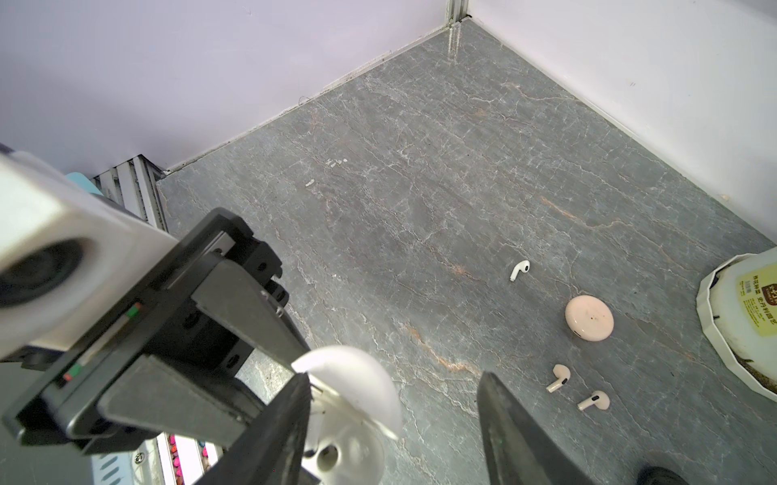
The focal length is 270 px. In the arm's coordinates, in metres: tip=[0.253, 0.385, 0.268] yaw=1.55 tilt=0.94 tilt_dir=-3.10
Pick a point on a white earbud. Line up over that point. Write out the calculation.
White earbud: pixel (562, 372)
Where the gripper would land: (390, 388)
Offset right in the image ≈ 0.176 m
Offset up in the image ≈ 0.009 m
Image right, in the arm's axes = (cos(yaw), sin(yaw)) = (cos(1.55), sin(1.55)) = (0.021, 1.000)
Image up, in the arm's axes = (-sin(yaw), cos(yaw)) = (-1.000, 0.021)
Move = offset right × image right + offset up × image up = 0.176 × (0.021, 1.000) + 0.009 × (-1.000, 0.021) = (-0.005, 0.176) m
New position = tip + move = (0.253, 0.385) + (-0.005, 0.176) = (0.248, 0.561) m
Distance to move = √((-0.005)² + 0.176²) = 0.176 m
Already lined up (within 0.02 m)? 0.176 ≥ 0.02, so no
